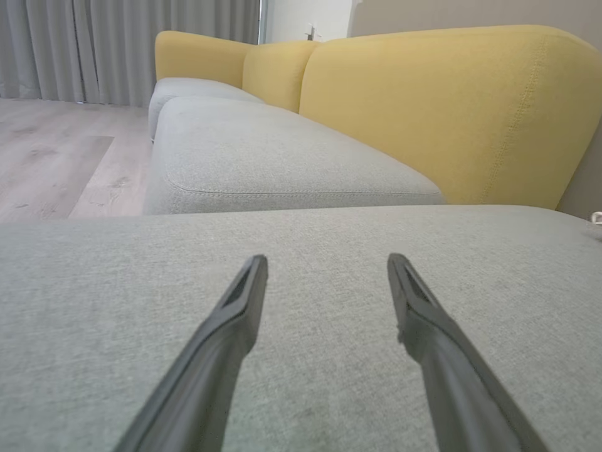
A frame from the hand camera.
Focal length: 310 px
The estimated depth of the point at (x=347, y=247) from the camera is 23 centimeters.
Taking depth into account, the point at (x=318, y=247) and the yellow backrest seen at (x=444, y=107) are 64 centimeters apart.
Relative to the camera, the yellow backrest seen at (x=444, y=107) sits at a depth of 69 centimeters.
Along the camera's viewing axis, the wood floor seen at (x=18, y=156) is 143 centimeters out.
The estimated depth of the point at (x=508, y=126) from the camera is 57 centimeters.
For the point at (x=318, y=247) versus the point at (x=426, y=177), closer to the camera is the point at (x=318, y=247).
